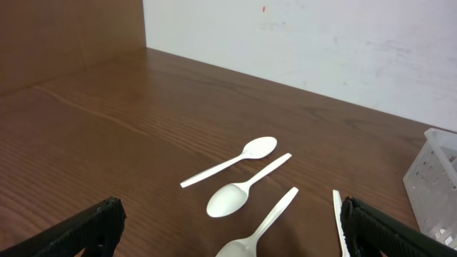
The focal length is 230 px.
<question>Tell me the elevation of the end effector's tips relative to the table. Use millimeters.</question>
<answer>161 millimeters.</answer>
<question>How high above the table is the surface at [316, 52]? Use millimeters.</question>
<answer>97 millimeters.</answer>
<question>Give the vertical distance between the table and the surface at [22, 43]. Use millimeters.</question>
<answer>77 millimeters.</answer>
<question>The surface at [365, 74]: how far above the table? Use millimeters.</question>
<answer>74 millimeters.</answer>
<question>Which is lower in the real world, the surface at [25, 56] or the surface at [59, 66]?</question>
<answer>The surface at [59, 66].</answer>
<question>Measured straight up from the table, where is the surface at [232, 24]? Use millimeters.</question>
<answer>119 millimeters.</answer>
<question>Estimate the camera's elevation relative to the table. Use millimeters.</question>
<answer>243 millimeters.</answer>
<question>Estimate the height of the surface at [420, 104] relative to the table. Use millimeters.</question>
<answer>38 millimeters.</answer>
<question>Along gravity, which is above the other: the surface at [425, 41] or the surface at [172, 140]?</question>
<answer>The surface at [425, 41].</answer>
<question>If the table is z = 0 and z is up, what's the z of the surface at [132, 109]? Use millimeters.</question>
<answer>0 millimeters.</answer>
